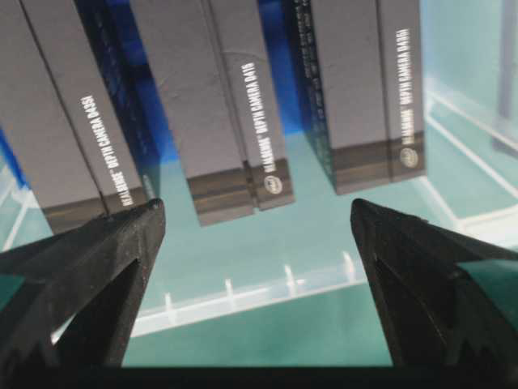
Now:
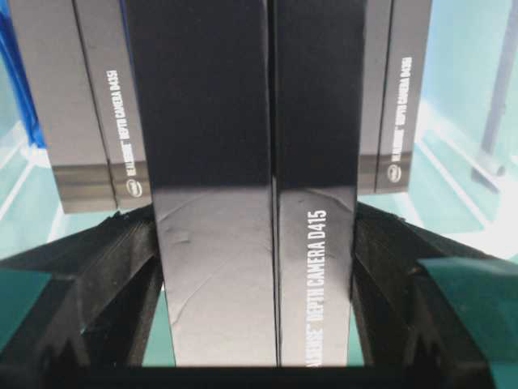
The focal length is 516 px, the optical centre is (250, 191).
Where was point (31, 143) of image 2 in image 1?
[21, 185]
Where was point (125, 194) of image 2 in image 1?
hidden
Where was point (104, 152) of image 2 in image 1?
[94, 185]
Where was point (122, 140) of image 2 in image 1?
[111, 169]
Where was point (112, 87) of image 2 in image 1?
[89, 115]
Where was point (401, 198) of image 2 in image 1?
[421, 184]
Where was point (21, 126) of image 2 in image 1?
[7, 170]
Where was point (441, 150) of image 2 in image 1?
[454, 123]
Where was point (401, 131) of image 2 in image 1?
[409, 111]
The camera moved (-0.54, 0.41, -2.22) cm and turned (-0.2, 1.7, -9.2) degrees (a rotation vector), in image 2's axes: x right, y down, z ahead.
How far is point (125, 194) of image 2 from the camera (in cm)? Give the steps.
In image 1: hidden, so can't triangulate
Depth ≈ 29.8 cm
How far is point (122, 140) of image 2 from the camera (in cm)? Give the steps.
In image 1: (111, 169)
Lens distortion: small
Corrected for the turn = (111, 169) rotated by (0.2, -1.7, 9.2) degrees = (100, 144)
Disparity in x = 100 - 122 = -22 px
Pixels from centre = 100 - 250 = -150 px
Depth = (focal length · move right - pixels from centre · move ahead) / disparity = (516 · (-0.54) - (-150) · (-2.22)) / (-22) = (-278.64 - 333) / (-22) = -611.64 / (-22) = 27.8 cm
